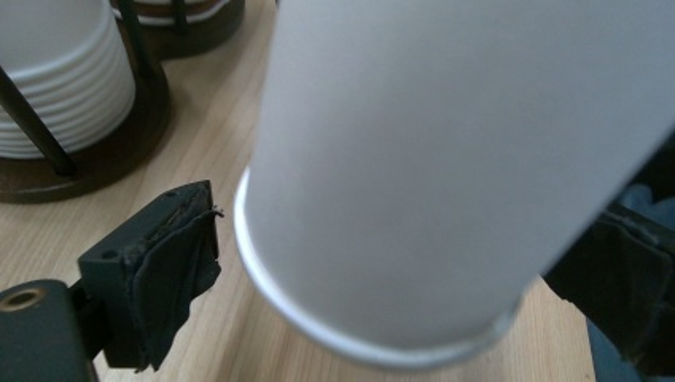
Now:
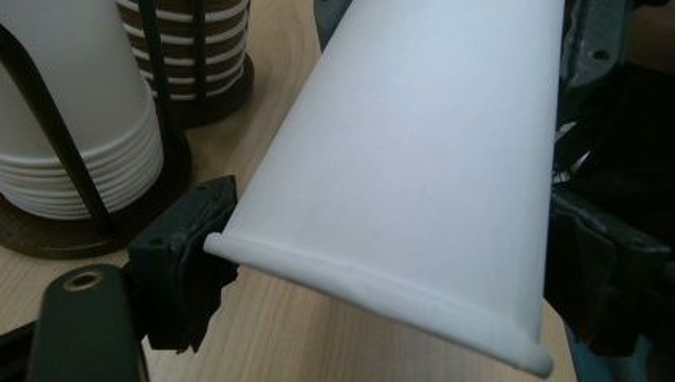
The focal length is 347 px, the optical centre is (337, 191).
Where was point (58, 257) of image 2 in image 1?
[10, 200]
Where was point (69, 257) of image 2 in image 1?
[23, 201]
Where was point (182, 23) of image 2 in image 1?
out of view
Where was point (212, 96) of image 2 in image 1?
[194, 22]
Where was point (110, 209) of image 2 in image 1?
[68, 148]
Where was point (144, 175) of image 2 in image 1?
[108, 109]
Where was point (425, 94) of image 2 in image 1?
out of view
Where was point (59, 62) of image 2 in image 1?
out of view
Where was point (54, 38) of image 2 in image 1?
out of view
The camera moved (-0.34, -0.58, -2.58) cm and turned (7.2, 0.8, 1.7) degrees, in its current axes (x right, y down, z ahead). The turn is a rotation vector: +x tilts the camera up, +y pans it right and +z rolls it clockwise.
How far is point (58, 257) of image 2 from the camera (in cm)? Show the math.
Match in image 1: (10, 200)
Lens distortion: small
Corrected for the turn = (10, 200) rotated by (-7.2, -0.8, -1.7) degrees = (-3, 255)
Parallax in x = -3 - 58 = -61 px
Pixels from centre = -3 - 337 = -340 px
Depth = (focal length · move right - pixels from centre · move ahead) / parallax = (347 · (-0.34) - (-340) · (-2.58)) / (-61) = (-117.98 - 877.2) / (-61) = -995.18 / (-61) = 16.3 cm
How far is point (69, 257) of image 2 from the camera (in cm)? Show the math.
Match in image 1: (23, 201)
Lens distortion: small
Corrected for the turn = (23, 201) rotated by (-7.2, -0.8, -1.7) degrees = (11, 255)
Parallax in x = 11 - 69 = -58 px
Pixels from centre = 11 - 337 = -326 px
Depth = (focal length · move right - pixels from centre · move ahead) / parallax = (347 · (-0.34) - (-326) · (-2.58)) / (-58) = (-117.98 - 841.08) / (-58) = -959.06 / (-58) = 16.5 cm
